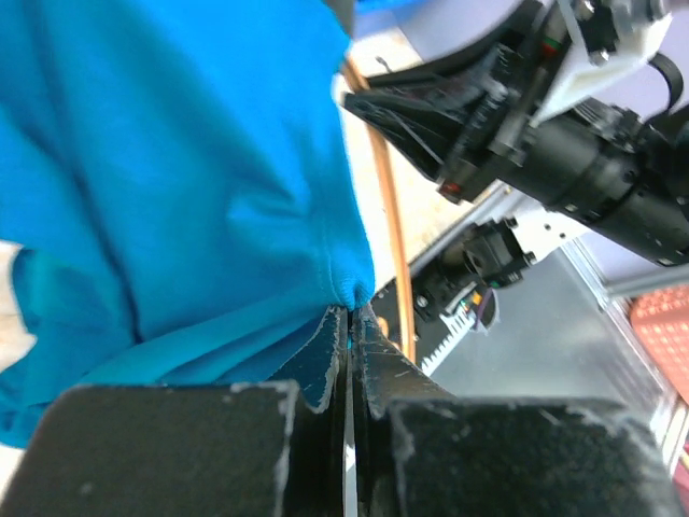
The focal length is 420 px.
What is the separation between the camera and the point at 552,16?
175 mm

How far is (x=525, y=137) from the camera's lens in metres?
0.185

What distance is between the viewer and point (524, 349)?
0.673 m

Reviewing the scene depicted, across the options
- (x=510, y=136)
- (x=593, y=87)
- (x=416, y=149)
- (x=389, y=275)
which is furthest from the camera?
(x=389, y=275)

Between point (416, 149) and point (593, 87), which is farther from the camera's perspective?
point (416, 149)

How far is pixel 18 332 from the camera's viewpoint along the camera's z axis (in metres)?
0.392

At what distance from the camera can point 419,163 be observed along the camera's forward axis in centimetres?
26.6

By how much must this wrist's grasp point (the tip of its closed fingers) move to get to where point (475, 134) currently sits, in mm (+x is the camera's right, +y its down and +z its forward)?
(60, -79, 53)

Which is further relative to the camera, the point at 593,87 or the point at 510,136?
the point at 510,136

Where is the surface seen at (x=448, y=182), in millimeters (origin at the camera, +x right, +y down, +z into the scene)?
(57, -44, 244)

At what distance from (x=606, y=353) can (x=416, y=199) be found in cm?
46.2

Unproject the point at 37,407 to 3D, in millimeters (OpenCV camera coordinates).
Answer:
(-266, 126, 354)

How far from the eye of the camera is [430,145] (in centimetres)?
24.7

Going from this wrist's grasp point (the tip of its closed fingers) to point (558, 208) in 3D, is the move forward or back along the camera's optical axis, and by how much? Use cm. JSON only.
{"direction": "forward", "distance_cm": 7.0}

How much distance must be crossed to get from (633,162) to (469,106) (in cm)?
8.1

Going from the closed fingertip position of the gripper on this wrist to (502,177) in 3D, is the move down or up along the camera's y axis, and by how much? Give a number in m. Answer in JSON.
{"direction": "up", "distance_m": 0.060}

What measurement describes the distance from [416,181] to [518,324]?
0.286m

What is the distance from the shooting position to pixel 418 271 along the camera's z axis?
62.5 cm

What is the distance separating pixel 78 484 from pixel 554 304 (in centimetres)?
80.7

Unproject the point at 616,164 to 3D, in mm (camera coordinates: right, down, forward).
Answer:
(125, -44, 195)

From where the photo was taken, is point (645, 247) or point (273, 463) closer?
point (273, 463)

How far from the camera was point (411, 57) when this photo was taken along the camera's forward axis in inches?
29.86

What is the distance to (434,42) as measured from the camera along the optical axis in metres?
0.766

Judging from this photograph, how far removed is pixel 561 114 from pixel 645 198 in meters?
0.056

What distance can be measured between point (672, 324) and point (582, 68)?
781mm

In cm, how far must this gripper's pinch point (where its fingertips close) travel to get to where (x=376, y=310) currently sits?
42.8

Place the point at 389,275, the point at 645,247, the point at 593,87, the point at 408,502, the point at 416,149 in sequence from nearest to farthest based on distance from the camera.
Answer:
the point at 408,502
the point at 593,87
the point at 645,247
the point at 416,149
the point at 389,275
